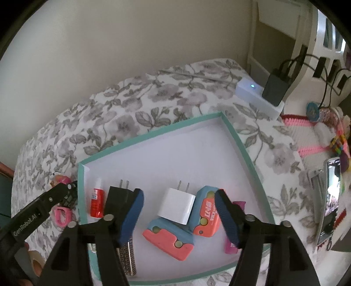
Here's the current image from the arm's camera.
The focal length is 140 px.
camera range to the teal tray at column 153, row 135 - 222 millimeters.
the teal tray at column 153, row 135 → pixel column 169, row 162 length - 52 millimeters.
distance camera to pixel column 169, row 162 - 219 millimeters.
